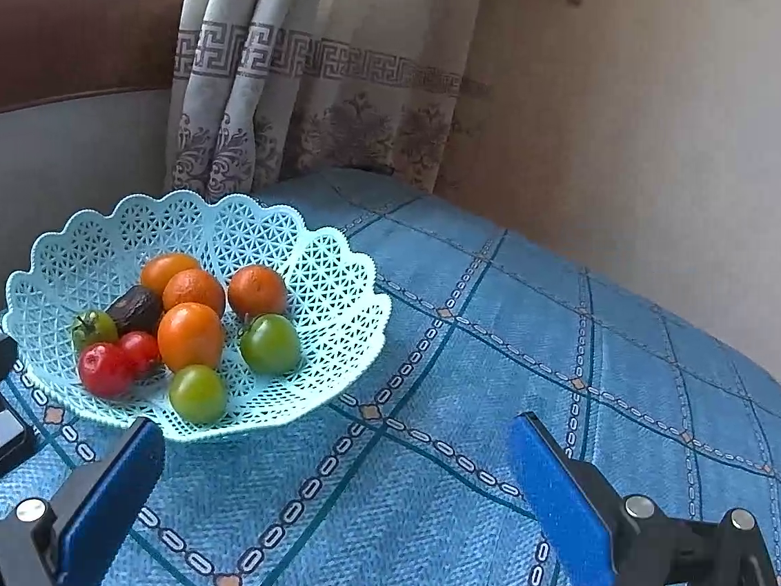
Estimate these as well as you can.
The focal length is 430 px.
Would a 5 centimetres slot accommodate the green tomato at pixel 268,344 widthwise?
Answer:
Yes.
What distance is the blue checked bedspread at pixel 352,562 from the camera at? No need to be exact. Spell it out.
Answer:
Sixteen centimetres.
